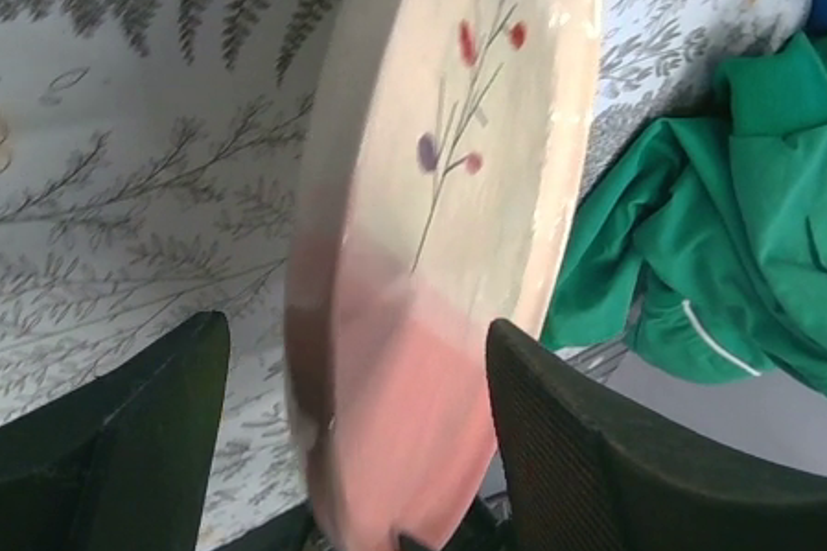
Does the ray from the fingers go within 45mm of the cream plate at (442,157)? Return a boolean.
Answer: true
Where does the green garment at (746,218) sit laterally compared with the fingertips? Use a full sentence.
Answer: The arm's lateral step to align the jaws with the green garment is 200mm to the right.
Distance the end effector must still advance to draw even with the green garment? Use a full sentence.
Answer: The remaining forward travel before the fingers are even with the green garment is 165mm.
